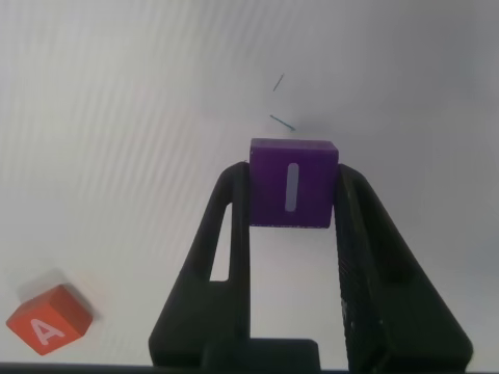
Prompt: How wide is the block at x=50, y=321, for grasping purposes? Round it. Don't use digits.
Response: Three centimetres

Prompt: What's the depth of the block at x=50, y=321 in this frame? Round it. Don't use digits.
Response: Eighteen centimetres

